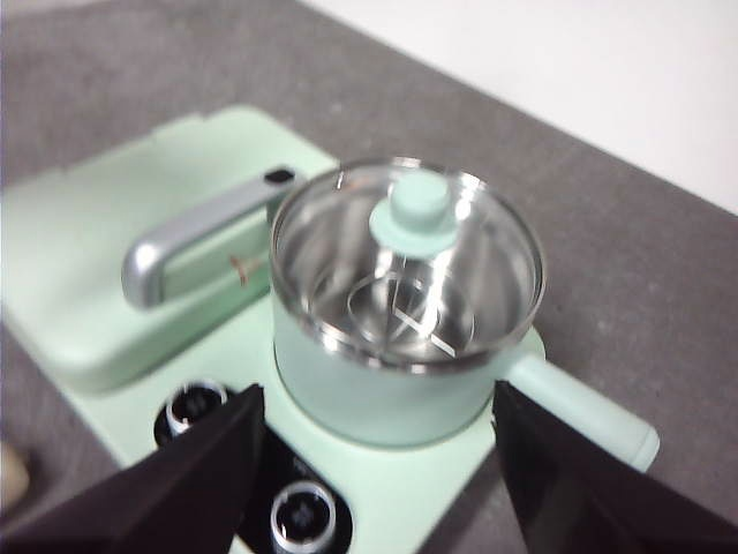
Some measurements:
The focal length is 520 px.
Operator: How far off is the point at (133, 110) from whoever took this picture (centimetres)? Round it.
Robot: Approximately 62 centimetres.
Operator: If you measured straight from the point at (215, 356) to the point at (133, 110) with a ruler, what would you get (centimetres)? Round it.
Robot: Around 42 centimetres.
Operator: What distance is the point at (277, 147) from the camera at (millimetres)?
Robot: Maybe 449 millimetres.
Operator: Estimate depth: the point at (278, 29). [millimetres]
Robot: The point at (278, 29) sits about 813 millimetres away.
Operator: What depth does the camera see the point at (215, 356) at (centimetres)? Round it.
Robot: The camera is 34 centimetres from the point at (215, 356).
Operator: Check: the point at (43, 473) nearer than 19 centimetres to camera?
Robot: nope
